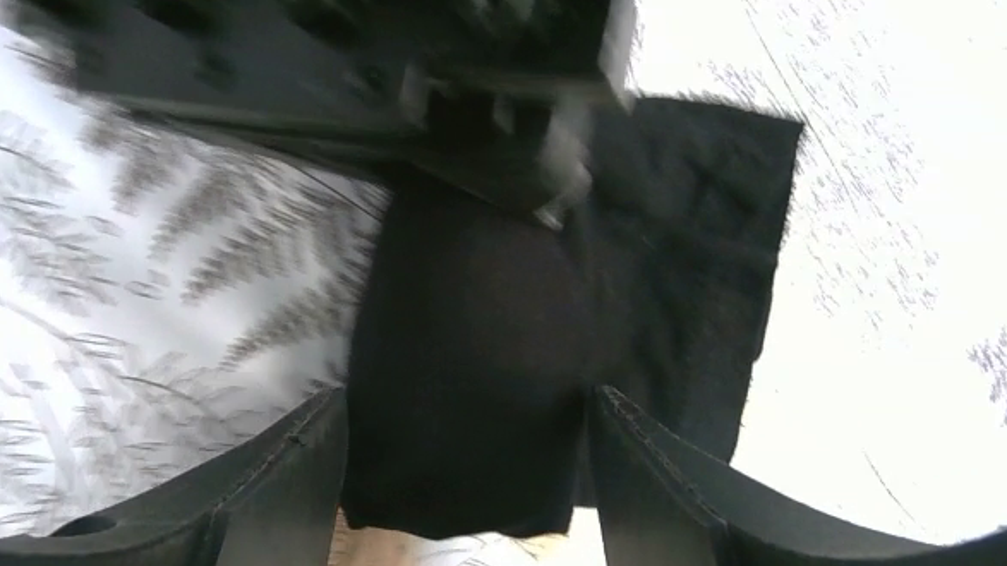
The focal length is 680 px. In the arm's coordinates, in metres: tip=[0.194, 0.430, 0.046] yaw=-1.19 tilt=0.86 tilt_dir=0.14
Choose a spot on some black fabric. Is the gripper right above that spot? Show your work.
Black fabric: pixel (494, 318)
Spot straight below the gripper: (467, 404)
Gap right in the image ≈ 0.004 m
Gap up in the image ≈ 0.019 m
Image right, in the arm's axes = (cos(yaw), sin(yaw)) = (cos(-1.19), sin(-1.19)) = (0.372, -0.928)
Image up, in the arm's axes = (-sin(yaw), cos(yaw)) = (0.928, 0.372)
Move = gap right * image right + gap up * image up = 0.004 * (0.372, -0.928) + 0.019 * (0.928, 0.372) = (0.019, 0.003) m
Goal = tip + move = (0.194, 0.430) + (0.019, 0.003) = (0.213, 0.433) m
Distance to move = sqrt(0.019^2 + 0.003^2) = 0.019 m
Lined up (within 0.02 m)? 0.019 < 0.02, so yes
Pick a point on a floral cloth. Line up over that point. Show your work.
Floral cloth: pixel (139, 292)
Spot straight below the gripper: (467, 404)
Gap right in the image ≈ -0.072 m
Gap up in the image ≈ 0.025 m
Image right, in the arm's axes = (cos(yaw), sin(yaw)) = (cos(-1.19), sin(-1.19)) = (0.372, -0.928)
Image up, in the arm's axes = (-sin(yaw), cos(yaw)) = (0.928, 0.372)
Move = gap right * image right + gap up * image up = -0.072 * (0.372, -0.928) + 0.025 * (0.928, 0.372) = (-0.004, 0.076) m
Goal = tip + move = (0.194, 0.430) + (-0.004, 0.076) = (0.190, 0.506) m
Distance to move = sqrt((-0.004)^2 + 0.076^2) = 0.076 m
Lined up to begin with (within 0.02 m)? 0.076 >= 0.02, so no
